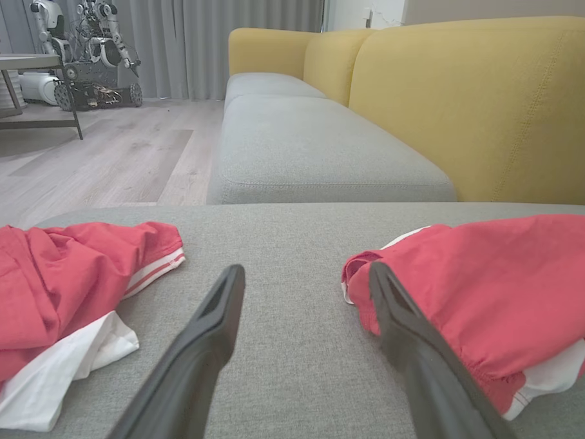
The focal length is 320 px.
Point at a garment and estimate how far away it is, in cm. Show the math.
Pixel: (511, 276)
Opposite edges: (496, 219), (514, 418)
Size in the image = √((514 - 496)² + (418 - 219)²) = 200 px
True size ≈ 13.0 cm
Depth = focal length · true size / size in the image = 320 · 13.0 / 200 = 20.8 cm
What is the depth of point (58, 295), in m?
0.220
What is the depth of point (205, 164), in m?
1.675
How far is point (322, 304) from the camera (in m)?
0.273
